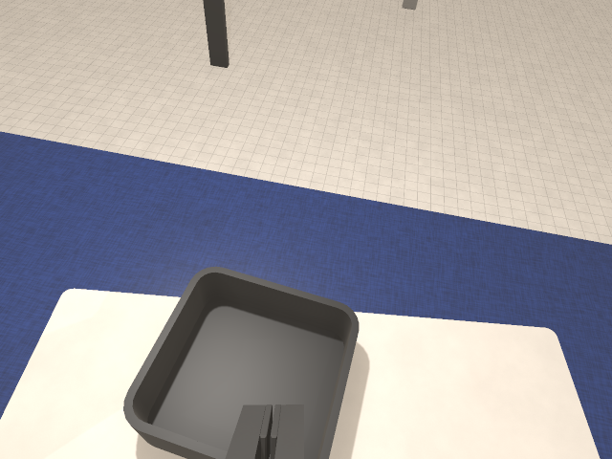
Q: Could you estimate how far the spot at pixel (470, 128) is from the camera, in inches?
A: The depth is 70.9 inches.
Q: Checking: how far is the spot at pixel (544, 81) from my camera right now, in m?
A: Close to 2.095 meters.
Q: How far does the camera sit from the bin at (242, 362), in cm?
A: Roughly 44.5 centimeters.
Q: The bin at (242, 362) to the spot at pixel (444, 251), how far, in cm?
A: About 30.5 centimeters.
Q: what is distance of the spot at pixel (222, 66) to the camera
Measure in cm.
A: Maybe 196.4 centimeters.
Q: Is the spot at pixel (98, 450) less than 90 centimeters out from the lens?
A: Yes
